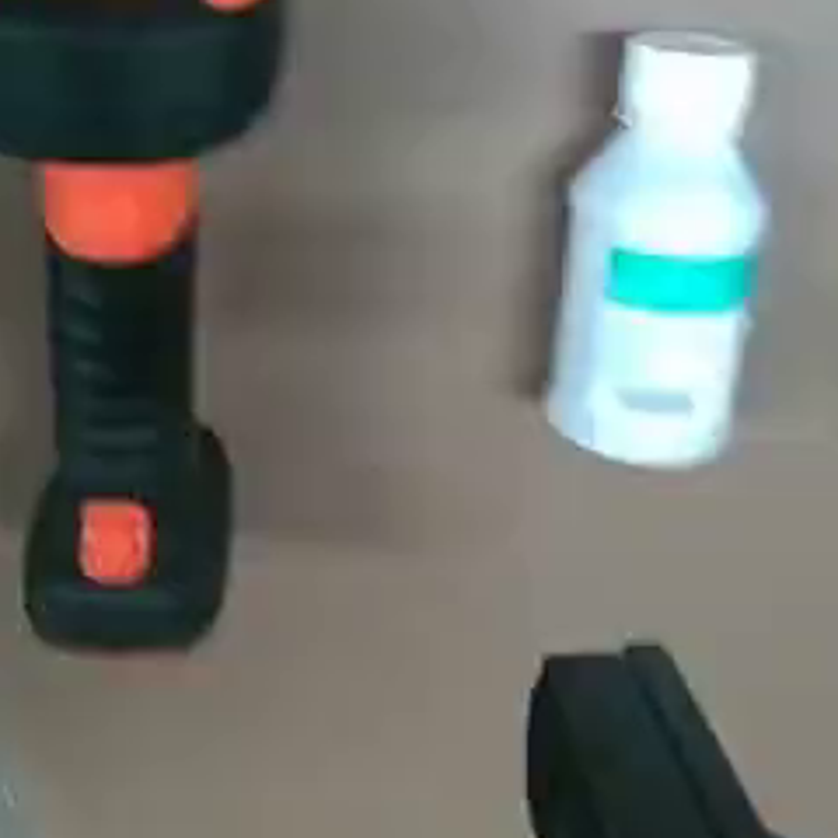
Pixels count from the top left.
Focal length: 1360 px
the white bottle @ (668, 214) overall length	4 inches.
